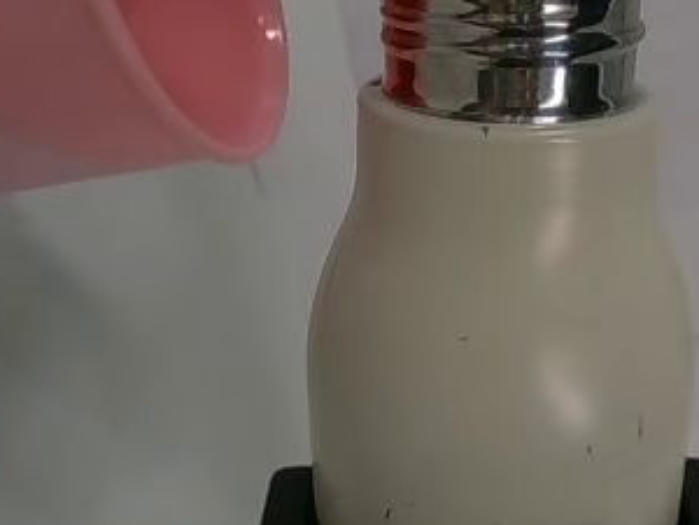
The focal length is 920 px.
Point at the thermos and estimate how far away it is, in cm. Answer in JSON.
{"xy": [499, 369], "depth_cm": 13.5}
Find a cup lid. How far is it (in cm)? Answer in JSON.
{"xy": [511, 43], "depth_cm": 12.6}
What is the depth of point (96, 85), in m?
0.129
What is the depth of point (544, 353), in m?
0.135
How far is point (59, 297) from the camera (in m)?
0.229
